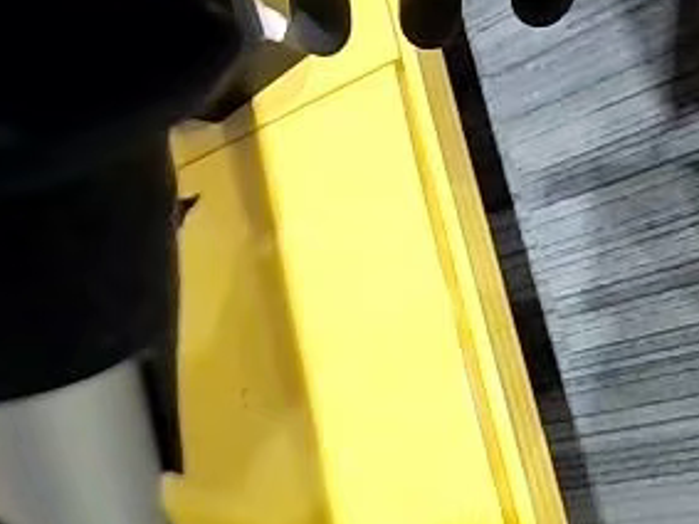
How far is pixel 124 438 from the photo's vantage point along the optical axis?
0.073 metres

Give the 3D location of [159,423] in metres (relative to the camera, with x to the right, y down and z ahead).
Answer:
(-0.019, 0.016, 0.077)

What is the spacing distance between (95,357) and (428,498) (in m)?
0.440

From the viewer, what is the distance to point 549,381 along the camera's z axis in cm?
65.2

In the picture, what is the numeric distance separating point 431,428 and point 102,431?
0.420 m

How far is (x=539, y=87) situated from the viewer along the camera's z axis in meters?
0.635

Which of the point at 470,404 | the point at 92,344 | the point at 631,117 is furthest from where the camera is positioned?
the point at 631,117

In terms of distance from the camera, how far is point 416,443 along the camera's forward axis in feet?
1.579

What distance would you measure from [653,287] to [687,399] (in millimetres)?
88

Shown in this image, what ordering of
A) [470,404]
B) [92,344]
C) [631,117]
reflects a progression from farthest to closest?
1. [631,117]
2. [470,404]
3. [92,344]

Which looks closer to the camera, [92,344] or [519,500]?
[92,344]

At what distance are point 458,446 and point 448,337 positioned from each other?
6.5 cm

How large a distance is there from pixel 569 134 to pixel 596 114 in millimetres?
29

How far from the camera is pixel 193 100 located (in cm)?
5.9

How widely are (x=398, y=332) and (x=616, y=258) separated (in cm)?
23.1

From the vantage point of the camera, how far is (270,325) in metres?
0.520

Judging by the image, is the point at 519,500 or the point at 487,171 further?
the point at 487,171

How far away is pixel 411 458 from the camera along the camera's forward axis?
484mm

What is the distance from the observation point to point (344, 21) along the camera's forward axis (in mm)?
150

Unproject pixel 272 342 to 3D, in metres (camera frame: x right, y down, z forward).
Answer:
(-0.051, 0.053, 0.519)

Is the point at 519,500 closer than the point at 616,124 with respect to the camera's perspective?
Yes

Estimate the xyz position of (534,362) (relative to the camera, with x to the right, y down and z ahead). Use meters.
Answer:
(0.163, 0.086, 0.659)

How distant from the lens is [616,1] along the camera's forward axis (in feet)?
1.928
